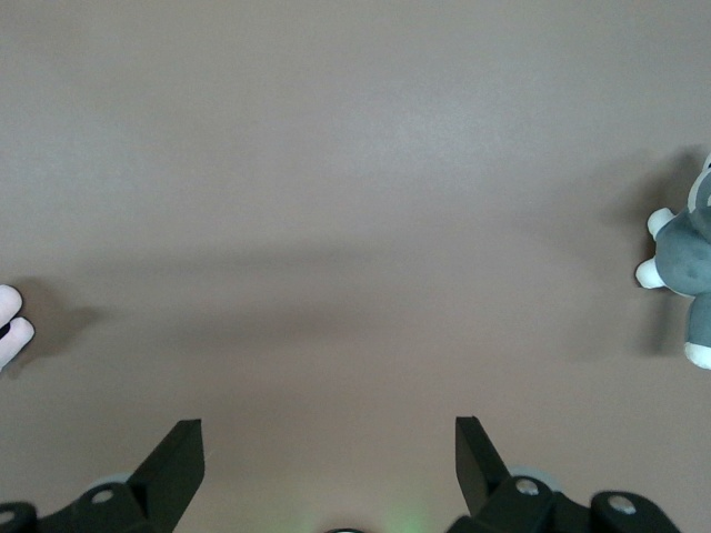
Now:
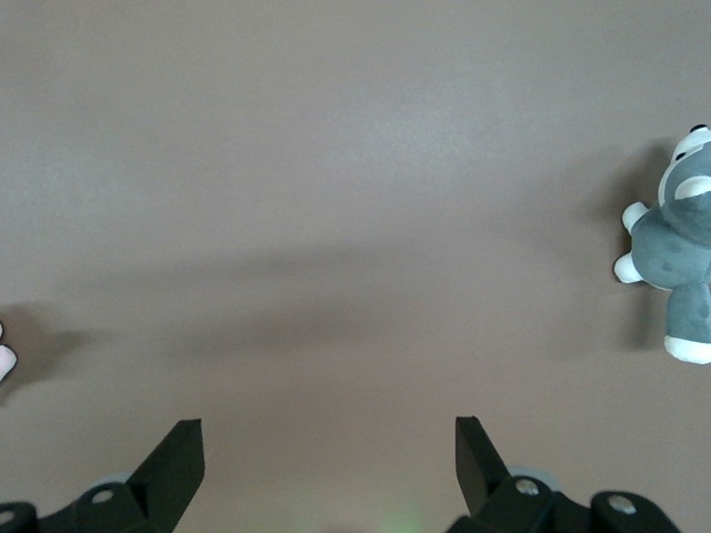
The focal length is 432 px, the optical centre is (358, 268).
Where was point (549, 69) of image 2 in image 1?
[584, 70]
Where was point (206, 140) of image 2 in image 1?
[236, 122]
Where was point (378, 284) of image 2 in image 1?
[399, 276]
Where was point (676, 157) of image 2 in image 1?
[708, 165]
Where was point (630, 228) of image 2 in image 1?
[655, 233]
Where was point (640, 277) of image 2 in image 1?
[662, 282]
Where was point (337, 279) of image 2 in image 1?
[359, 269]
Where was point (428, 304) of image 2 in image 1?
[448, 299]
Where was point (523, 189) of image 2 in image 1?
[550, 189]
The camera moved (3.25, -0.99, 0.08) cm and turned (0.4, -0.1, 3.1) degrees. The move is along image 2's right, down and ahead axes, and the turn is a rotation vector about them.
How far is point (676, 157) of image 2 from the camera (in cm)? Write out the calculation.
Same point in image 1: (708, 165)
Lens distortion: small
Without the rotation = (708, 165) rotated by (-0.4, 0.1, -3.1) degrees = (703, 149)
Disparity in x = 703 - 676 = 27 px
Pixels from centre = 703 - 358 = 345 px
Depth = (focal length * move right - pixels from centre * move ahead) / disparity = (432 * 3.25 - 345 * 0.08) / 27 = (1404 - 27.6) / 27 = 1376.4 / 27 = 51.0 cm
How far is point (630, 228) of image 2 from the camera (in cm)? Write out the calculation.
Same point in image 1: (655, 233)
Lens distortion: small
Without the rotation = (655, 233) rotated by (-0.4, 0.1, -3.1) degrees = (654, 220)
Disparity in x = 654 - 630 = 24 px
Pixels from centre = 654 - 358 = 296 px
Depth = (focal length * move right - pixels from centre * move ahead) / disparity = (432 * 3.25 - 296 * 0.08) / 24 = (1404 - 23.68) / 24 = 1380.32 / 24 = 57.5 cm
